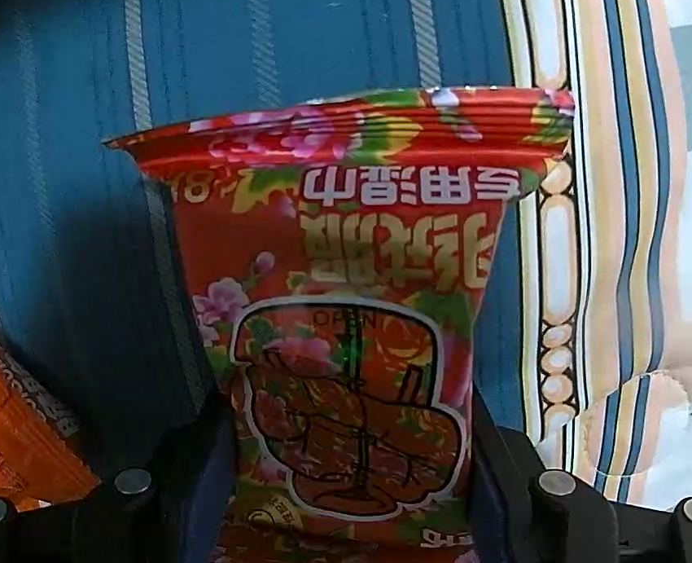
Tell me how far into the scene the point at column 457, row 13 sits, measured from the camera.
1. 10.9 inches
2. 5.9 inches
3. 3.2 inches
2
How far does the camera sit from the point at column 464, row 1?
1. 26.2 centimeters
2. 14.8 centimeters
2
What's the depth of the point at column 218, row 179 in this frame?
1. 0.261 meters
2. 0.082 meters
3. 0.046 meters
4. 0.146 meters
2
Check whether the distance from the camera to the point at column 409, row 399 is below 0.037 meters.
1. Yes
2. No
2
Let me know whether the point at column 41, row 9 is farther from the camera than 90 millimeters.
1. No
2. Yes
2
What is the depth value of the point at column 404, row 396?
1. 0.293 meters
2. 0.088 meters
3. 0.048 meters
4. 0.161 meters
2
